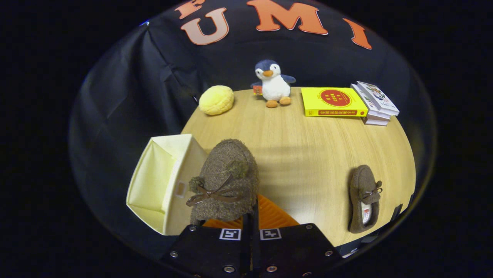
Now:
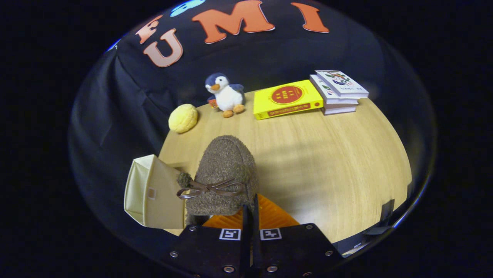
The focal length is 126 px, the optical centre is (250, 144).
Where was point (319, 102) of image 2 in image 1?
[364, 112]
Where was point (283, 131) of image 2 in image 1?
[332, 132]
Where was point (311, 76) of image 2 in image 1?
[352, 85]
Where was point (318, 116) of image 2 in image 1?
[360, 124]
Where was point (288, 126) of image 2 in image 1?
[336, 128]
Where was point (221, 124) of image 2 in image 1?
[264, 113]
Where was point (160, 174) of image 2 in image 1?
[194, 161]
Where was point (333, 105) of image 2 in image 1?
[372, 117]
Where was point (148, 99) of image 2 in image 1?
[173, 76]
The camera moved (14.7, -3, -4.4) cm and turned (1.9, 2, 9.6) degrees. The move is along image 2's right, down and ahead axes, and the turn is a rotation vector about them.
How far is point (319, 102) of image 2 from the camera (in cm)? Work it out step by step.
Match in image 1: (364, 112)
Lens distortion: too large to triangulate
Depth ≈ 38.9 cm
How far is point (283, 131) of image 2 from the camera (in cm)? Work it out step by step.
Match in image 1: (332, 132)
Lens distortion: too large to triangulate
Depth ≈ 42.9 cm
